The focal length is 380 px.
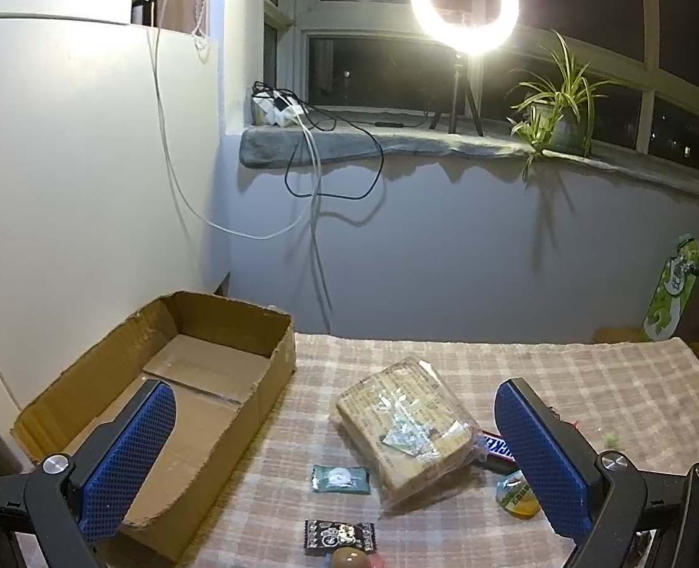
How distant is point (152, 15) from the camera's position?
21.29 inches

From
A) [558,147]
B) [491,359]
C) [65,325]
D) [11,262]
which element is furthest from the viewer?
[558,147]

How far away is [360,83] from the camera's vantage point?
1.354 meters

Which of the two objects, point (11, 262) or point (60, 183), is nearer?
point (11, 262)

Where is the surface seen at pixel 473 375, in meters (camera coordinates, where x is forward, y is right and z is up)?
(0.393, 0.136, -0.101)

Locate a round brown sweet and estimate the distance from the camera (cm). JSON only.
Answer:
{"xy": [353, 566], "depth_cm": 19.8}

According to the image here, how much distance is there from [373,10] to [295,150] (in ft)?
3.112

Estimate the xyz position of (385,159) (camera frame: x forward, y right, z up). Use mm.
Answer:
(728, 72, 246)

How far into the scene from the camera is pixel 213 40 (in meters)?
0.611

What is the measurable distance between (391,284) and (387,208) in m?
0.175

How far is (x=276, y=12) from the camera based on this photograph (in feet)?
3.160

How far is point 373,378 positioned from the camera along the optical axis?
328mm

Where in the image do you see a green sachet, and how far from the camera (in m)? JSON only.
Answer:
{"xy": [341, 479], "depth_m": 0.274}

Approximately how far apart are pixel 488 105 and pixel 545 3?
1.865 ft

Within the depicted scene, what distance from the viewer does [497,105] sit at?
131.3 centimetres

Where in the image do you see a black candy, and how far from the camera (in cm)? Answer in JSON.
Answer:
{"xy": [341, 535], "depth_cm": 22.4}

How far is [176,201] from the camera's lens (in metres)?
0.568

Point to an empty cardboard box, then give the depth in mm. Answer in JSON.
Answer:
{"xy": [195, 399], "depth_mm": 337}

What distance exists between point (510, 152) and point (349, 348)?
0.538m

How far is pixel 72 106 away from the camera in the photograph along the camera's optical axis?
0.945 feet

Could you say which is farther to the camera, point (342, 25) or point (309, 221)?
point (342, 25)
